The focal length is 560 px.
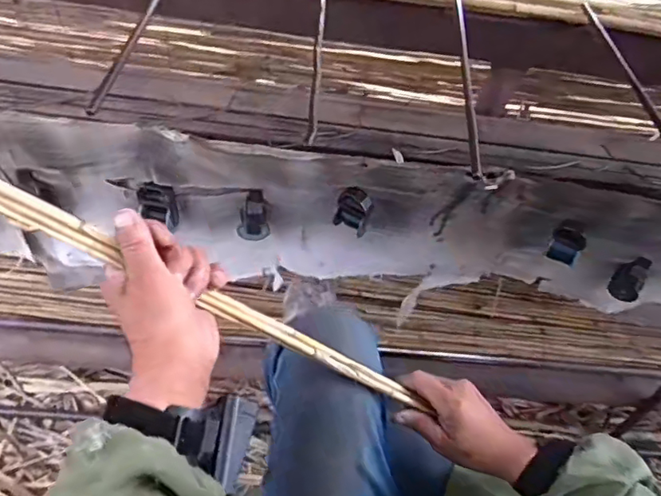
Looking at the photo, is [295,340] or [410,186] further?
[410,186]

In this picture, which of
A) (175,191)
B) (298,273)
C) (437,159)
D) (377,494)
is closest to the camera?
(377,494)

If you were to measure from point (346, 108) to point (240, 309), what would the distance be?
0.355 meters

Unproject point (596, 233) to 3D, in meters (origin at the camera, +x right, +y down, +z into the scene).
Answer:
(0.416, -0.023, 0.872)

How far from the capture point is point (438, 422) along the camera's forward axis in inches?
20.23

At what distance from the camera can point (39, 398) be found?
3.913 ft

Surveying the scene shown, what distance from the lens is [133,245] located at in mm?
378

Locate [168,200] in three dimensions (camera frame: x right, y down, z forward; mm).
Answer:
(-226, -66, 796)

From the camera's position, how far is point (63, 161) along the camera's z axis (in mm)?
777

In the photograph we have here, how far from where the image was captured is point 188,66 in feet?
2.944

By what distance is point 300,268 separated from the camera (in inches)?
36.99

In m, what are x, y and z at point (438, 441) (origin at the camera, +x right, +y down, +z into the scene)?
(0.099, 0.177, 0.514)

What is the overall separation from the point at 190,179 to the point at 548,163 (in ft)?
1.586

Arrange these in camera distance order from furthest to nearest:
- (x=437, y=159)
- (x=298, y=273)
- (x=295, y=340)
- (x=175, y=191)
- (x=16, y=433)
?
(x=16, y=433), (x=298, y=273), (x=175, y=191), (x=437, y=159), (x=295, y=340)

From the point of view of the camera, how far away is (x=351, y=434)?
487 millimetres

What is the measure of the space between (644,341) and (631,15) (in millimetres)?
834

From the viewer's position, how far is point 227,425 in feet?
1.312

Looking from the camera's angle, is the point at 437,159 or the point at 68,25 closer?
the point at 437,159

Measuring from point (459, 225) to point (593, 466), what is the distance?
461 millimetres

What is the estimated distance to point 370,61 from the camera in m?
0.869

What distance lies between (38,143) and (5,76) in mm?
96

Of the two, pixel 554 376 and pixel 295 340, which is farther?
pixel 554 376

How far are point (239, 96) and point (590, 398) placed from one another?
101.1cm
